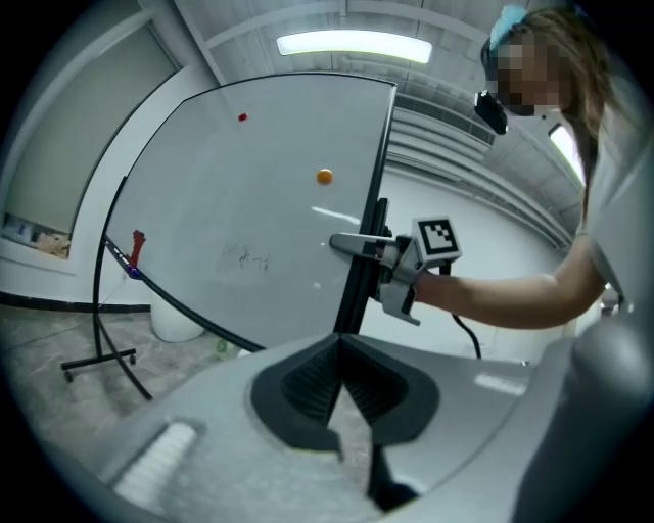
Give me the range from the camera to the spot at pixel [407, 327]. Answer in feet. Answer: The camera is 4.4 feet from the spot at pixel [407, 327].
I'm wondering how far the spot at pixel [407, 327] is from the spot at pixel [458, 212]. Answer in feet. Answer: My estimate is 4.8 feet.
Does the spot at pixel [258, 180] or the spot at pixel [414, 143] sit farther from the camera? Answer: I'd go with the spot at pixel [414, 143].
How far are the spot at pixel [414, 143] and the spot at pixel [363, 211] from each other? Answer in feet. Answer: The distance is about 5.3 feet.
For this image, determine the depth of the spot at pixel [363, 211]. Answer in feet. Answer: Roughly 0.8 feet.
